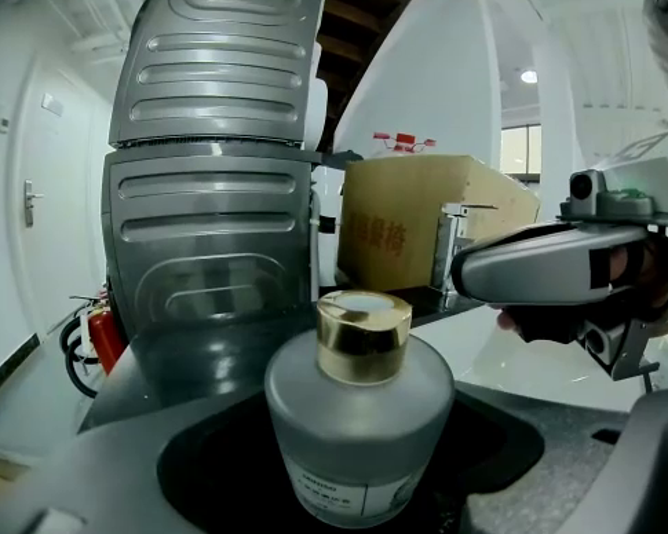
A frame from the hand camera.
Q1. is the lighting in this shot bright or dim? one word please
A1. bright

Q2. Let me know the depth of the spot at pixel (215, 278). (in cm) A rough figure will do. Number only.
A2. 48

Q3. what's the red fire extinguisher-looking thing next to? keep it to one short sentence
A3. it's on the floor next to the grey ribbed metal panels.

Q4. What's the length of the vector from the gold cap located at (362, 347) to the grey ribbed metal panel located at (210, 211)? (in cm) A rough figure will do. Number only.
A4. 51

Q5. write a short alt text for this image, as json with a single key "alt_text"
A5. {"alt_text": "wide-angle view of a frosted bottle with a shiny gold cap, with grey ribbed metal panels, a cardboard box and a gripper device behind it"}

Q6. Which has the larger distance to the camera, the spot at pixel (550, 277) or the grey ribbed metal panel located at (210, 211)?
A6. grey ribbed metal panel located at (210, 211)

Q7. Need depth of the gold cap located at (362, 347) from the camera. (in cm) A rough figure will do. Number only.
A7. 5

